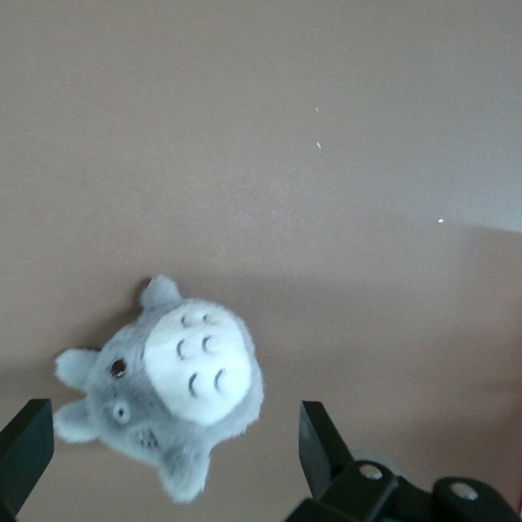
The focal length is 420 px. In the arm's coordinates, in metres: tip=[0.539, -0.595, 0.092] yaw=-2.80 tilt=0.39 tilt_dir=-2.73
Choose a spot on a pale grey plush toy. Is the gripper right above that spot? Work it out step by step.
Pale grey plush toy: at (171, 388)
Where the gripper would land: (162, 407)
Offset right in the picture ≈ 0.004 m
Offset up in the picture ≈ 0.008 m
Picture right, in the arm's axes = (cos(yaw), sin(yaw)) = (cos(-2.80), sin(-2.80)) = (-0.942, -0.335)
Picture up, in the arm's axes = (-sin(yaw), cos(yaw)) = (0.335, -0.942)
Move = offset right × picture right + offset up × picture up = 0.004 × (-0.942, -0.335) + 0.008 × (0.335, -0.942) = (-0.001, -0.009) m
New position = tip + move = (0.539, -0.595) + (-0.001, -0.009) = (0.538, -0.604) m
Length of the move = √((-0.001)² + (-0.009)²) = 0.009 m
Lined up (within 0.02 m)? 0.009 < 0.02, so yes
